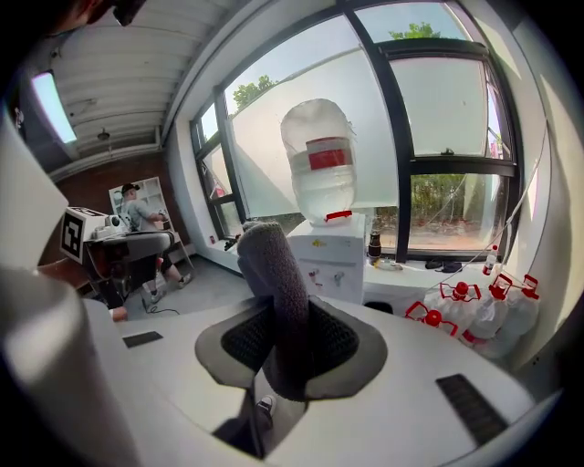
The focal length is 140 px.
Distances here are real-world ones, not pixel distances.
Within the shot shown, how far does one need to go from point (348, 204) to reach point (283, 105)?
116.3 centimetres

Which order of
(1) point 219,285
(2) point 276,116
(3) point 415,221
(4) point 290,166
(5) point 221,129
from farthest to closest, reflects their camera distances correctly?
(1) point 219,285
(5) point 221,129
(2) point 276,116
(3) point 415,221
(4) point 290,166

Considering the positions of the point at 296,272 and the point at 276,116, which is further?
the point at 276,116

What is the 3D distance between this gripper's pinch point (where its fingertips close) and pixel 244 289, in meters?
1.691

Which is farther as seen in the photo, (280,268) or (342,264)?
(342,264)

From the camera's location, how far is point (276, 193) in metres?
1.408

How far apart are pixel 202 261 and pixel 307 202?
298.5cm

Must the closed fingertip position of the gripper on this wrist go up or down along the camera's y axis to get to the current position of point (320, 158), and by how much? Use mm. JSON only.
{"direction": "up", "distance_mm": 295}

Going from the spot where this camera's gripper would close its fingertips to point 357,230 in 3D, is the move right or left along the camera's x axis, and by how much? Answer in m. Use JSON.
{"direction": "right", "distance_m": 0.240}

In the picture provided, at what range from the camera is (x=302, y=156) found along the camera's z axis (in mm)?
455

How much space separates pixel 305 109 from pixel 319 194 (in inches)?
12.17

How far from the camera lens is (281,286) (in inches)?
3.50

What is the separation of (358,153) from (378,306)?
3.544ft

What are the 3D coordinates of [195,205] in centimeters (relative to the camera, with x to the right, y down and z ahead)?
(-163.3, -41.5, 203.7)

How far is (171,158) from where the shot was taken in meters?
1.985

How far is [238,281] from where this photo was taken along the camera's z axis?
1732 mm

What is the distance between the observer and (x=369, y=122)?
0.723 metres

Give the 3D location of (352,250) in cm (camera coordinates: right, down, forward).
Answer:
(20.9, 7.0, 45.7)

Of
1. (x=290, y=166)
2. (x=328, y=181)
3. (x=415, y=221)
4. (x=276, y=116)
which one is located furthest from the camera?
(x=276, y=116)

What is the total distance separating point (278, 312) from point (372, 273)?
1005 mm

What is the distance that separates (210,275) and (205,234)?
2.319 ft

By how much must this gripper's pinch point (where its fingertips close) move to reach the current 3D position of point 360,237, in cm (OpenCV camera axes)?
(23.2, -2.9, 32.2)

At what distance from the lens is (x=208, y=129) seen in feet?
5.371

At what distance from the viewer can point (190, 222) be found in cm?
234.8

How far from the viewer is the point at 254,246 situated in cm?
9.6

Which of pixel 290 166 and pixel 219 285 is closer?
pixel 290 166

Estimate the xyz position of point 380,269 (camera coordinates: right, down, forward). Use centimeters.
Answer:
(63.9, 28.5, 88.4)
